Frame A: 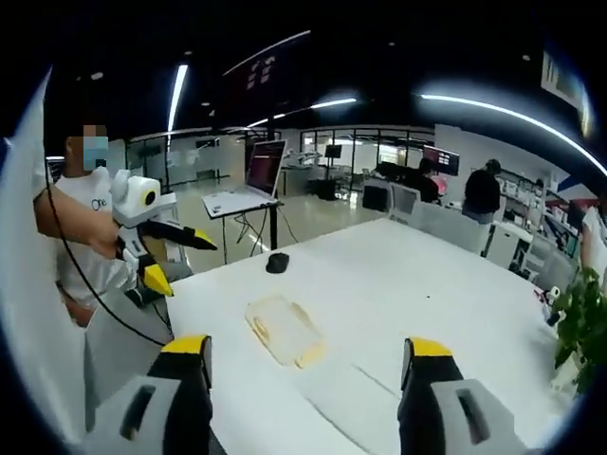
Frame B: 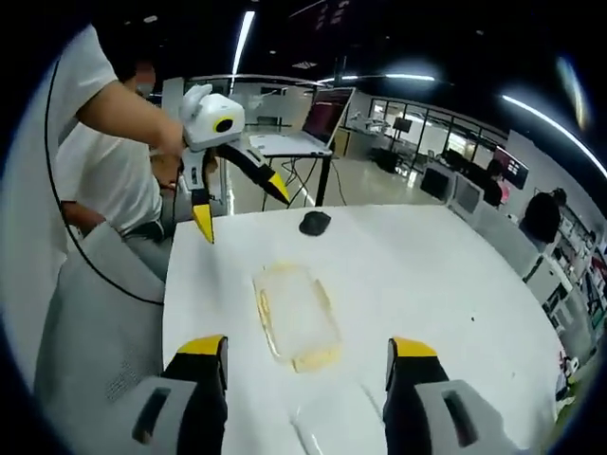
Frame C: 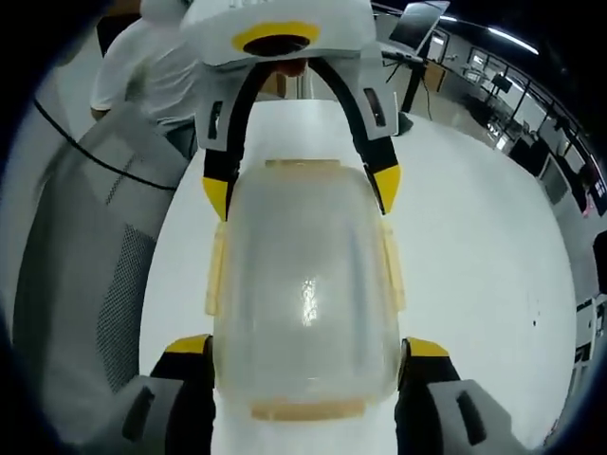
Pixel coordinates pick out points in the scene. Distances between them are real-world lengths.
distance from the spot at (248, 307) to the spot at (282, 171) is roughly 4.9 inches
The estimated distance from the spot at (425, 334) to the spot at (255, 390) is 6.6 inches.
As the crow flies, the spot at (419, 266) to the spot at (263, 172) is 7.5 inches.
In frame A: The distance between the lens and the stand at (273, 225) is 39.4 inches.
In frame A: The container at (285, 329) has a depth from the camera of 15.0 inches.
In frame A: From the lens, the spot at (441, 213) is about 38.1 inches away.
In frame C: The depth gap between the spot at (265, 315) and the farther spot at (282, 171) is 1.5 inches.
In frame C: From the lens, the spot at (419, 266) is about 7.7 inches away.
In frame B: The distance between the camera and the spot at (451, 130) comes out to 127.7 inches.
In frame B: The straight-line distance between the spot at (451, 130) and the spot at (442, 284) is 198.3 inches.
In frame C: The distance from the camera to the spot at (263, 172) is 6.9 inches.
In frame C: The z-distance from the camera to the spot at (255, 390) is 4.2 inches.
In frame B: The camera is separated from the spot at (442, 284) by 15.9 inches.
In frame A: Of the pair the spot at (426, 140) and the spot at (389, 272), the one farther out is the spot at (426, 140).
